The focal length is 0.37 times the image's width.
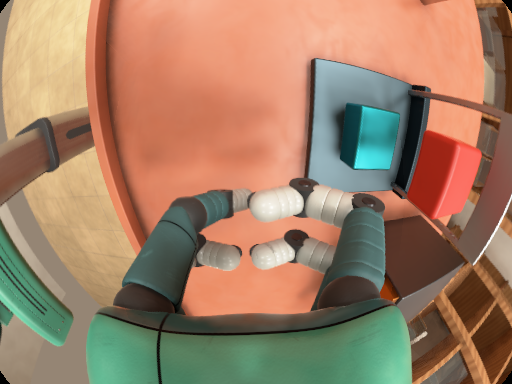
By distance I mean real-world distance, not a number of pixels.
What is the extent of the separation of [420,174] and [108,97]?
281 millimetres

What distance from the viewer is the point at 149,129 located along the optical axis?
16.3 centimetres

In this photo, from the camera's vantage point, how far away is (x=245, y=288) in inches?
11.67

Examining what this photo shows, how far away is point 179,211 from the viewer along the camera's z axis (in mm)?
70

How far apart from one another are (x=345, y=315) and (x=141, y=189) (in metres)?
0.23

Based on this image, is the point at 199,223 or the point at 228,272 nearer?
the point at 199,223

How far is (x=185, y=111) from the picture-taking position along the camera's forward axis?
15.9 cm

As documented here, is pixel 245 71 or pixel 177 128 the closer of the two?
pixel 245 71

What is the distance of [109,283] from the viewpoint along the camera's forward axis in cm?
162.6

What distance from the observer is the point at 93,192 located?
41.49 inches

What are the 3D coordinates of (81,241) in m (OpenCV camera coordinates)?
(-1.783, 0.506, 1.288)

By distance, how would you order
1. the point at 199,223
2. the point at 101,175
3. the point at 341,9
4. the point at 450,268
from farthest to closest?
the point at 101,175
the point at 450,268
the point at 341,9
the point at 199,223

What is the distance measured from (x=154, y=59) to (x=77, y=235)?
6.924 feet

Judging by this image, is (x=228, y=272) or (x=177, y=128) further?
(x=228, y=272)

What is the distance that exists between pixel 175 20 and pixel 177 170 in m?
0.16

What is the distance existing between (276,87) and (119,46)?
172 millimetres

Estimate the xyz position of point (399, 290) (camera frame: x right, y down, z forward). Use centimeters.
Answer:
(15.2, 10.4, 13.9)

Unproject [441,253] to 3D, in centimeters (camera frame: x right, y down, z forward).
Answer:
(26.7, 8.8, 16.6)

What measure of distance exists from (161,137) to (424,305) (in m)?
0.45

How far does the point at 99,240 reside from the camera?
1.28m

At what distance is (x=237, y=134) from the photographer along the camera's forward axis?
0.17 metres

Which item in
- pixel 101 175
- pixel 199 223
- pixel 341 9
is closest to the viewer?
pixel 199 223

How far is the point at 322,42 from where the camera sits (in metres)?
0.13
